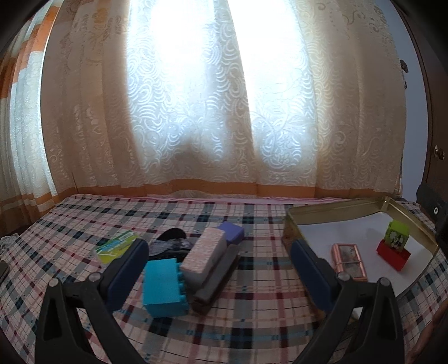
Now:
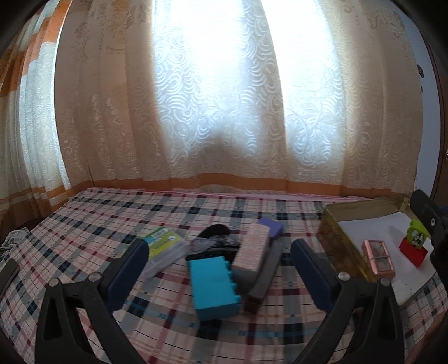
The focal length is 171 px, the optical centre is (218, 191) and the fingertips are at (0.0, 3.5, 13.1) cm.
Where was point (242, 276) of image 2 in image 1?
[190, 277]
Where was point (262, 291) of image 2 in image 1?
[208, 293]
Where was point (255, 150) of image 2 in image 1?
[222, 155]
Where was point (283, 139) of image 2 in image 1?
[249, 142]
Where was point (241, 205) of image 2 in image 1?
[209, 210]
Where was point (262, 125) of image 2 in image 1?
[228, 130]
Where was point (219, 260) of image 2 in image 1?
[172, 262]
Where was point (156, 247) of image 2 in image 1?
[121, 248]
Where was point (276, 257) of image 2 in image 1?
[230, 261]
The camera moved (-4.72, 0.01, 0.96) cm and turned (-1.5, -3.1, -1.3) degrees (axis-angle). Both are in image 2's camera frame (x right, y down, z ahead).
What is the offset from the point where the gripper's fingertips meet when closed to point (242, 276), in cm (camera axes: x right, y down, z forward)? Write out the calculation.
In image 1: (190, 277)
Lens distortion: too large to triangulate
Depth ~ 15.8 cm
Right of the camera ~ 2.4 cm
Down from the camera ~ 8.6 cm
Offset = (right, down, depth) - fingertips = (2.4, 8.6, 15.8) - (0.0, 3.5, 13.1) = (2.4, 5.1, 2.7) cm
Between the fingers? no
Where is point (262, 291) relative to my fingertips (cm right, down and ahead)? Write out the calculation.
In image 1: (208, 293)
Lens distortion: too large to triangulate
Depth ~ 14.3 cm
Right of the camera ~ 4.2 cm
Down from the camera ~ 9.7 cm
Offset = (right, down, depth) - fingertips = (4.2, 9.7, 14.3) - (0.0, 3.5, 13.1) = (4.2, 6.2, 1.2) cm
Between the fingers? no
